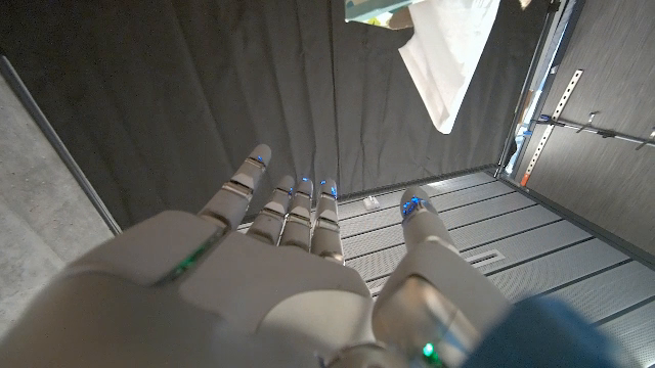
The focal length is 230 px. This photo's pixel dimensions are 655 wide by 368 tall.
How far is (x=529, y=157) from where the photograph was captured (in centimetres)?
193.2

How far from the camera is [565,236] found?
63.85 inches

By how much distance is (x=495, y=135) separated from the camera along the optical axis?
0.97m

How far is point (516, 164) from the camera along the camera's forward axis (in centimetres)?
205.9

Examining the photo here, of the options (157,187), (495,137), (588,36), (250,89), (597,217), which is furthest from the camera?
(597,217)

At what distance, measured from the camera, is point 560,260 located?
149.0 cm

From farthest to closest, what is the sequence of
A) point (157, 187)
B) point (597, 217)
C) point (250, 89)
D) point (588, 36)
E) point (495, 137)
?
point (597, 217), point (588, 36), point (495, 137), point (157, 187), point (250, 89)

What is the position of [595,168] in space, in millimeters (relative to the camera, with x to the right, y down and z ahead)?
(1755, -147, 1524)

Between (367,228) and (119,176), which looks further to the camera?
(367,228)

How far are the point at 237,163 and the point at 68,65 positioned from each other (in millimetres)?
419

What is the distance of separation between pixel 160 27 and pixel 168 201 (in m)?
0.46

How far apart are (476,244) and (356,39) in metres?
1.55

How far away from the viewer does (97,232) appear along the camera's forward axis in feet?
2.27

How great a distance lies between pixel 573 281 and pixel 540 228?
424mm

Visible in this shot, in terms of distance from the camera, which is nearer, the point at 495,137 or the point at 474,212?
the point at 495,137

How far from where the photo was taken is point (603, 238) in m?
1.55

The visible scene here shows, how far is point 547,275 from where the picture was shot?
141.5cm

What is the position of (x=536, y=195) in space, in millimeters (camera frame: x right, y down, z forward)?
(1721, 28, 1918)

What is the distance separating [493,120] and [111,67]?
1.25m

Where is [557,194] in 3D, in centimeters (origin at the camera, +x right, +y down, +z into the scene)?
(175.9, 1.9, 178.2)

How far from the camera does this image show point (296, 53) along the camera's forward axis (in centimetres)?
64.4

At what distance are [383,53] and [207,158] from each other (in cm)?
62.2

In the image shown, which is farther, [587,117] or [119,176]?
[587,117]
